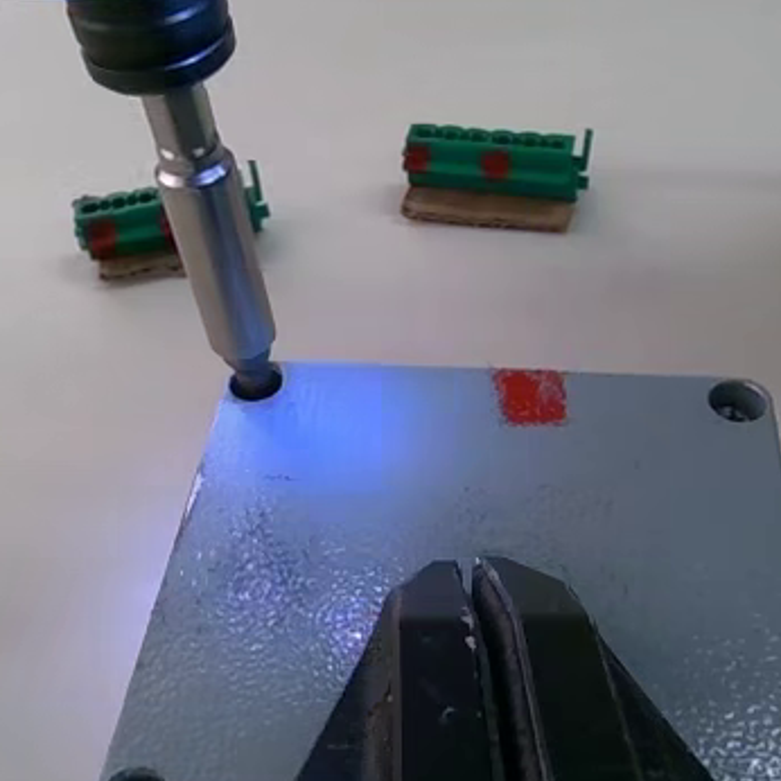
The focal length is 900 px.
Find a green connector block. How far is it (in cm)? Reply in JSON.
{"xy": [454, 159], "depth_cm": 23.0}
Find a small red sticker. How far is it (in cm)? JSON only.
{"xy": [529, 396], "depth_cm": 12.4}
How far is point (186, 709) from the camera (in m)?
0.099
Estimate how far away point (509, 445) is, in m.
0.119
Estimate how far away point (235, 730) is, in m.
0.097
